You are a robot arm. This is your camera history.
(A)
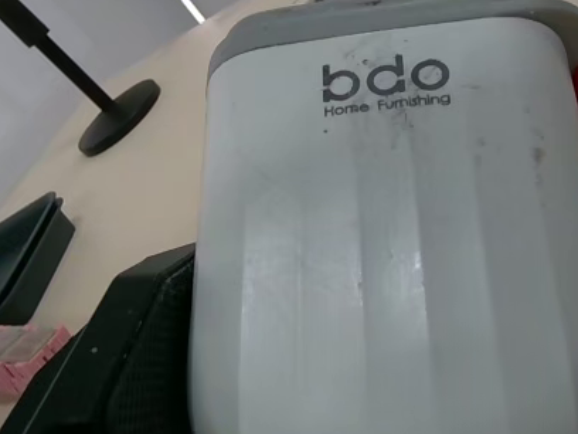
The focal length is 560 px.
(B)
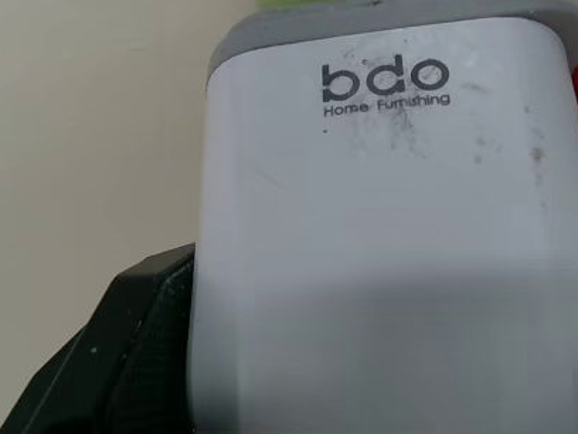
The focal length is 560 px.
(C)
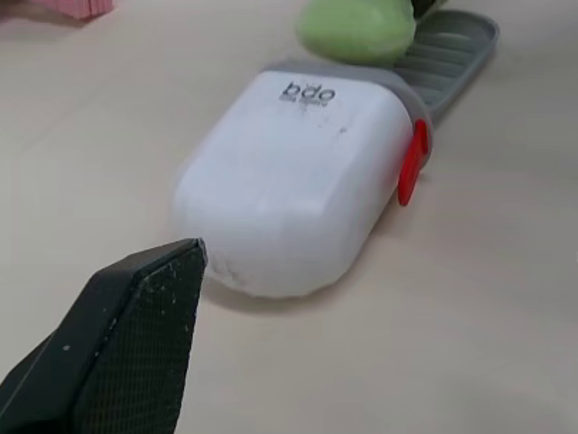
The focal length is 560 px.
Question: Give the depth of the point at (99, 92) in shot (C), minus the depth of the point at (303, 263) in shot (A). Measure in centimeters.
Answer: 24.1 cm

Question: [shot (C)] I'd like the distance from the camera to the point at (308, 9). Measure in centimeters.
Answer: 22.7 cm

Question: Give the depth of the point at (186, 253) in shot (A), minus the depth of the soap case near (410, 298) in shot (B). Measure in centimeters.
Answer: 2.3 cm

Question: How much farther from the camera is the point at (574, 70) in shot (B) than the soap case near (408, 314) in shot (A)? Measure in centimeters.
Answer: 2.9 cm

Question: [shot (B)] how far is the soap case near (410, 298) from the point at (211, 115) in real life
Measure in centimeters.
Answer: 4.6 cm

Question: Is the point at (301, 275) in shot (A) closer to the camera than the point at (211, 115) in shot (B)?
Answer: yes

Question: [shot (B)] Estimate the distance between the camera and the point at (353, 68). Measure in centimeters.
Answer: 8.6 cm

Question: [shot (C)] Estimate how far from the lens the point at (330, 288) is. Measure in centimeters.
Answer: 18.5 cm

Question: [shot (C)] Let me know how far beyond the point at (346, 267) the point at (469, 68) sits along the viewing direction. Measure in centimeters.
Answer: 7.7 cm

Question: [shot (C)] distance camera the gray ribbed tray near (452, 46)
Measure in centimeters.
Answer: 26.2 cm

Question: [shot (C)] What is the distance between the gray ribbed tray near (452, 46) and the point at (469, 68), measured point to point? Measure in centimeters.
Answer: 2.2 cm

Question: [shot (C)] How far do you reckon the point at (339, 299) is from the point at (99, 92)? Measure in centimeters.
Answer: 20.1 cm

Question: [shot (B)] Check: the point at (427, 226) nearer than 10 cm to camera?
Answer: yes

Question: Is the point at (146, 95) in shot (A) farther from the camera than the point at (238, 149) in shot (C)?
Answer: yes

